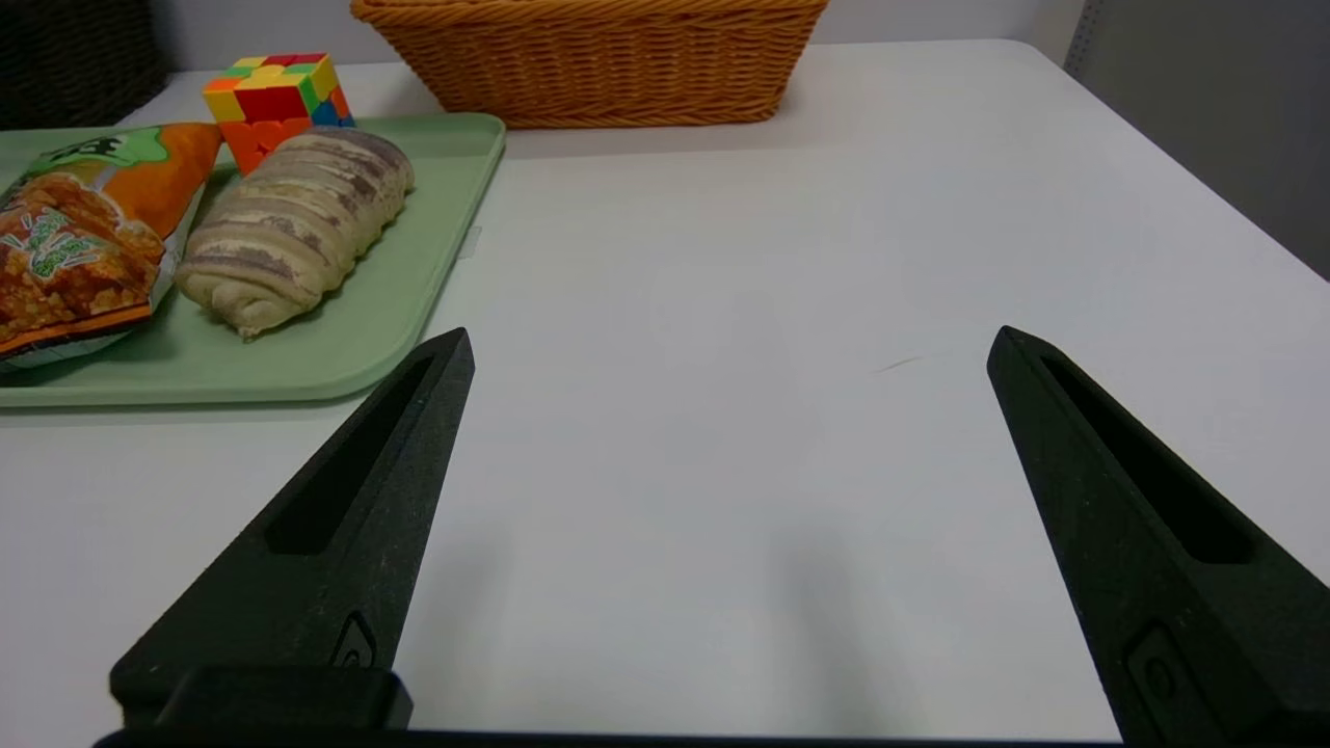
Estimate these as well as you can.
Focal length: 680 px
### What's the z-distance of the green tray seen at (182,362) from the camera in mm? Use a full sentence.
Seen from the camera, the green tray seen at (182,362) lies at a depth of 285 mm.

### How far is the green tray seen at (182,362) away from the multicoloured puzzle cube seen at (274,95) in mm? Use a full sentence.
distance from the green tray seen at (182,362) to the multicoloured puzzle cube seen at (274,95) is roughly 178 mm

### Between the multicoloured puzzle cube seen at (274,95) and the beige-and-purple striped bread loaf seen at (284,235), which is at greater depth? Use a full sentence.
Given the multicoloured puzzle cube seen at (274,95) and the beige-and-purple striped bread loaf seen at (284,235), the farther one from the lens is the multicoloured puzzle cube.

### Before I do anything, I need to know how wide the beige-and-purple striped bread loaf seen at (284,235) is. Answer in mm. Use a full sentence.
The width of the beige-and-purple striped bread loaf seen at (284,235) is 67 mm.

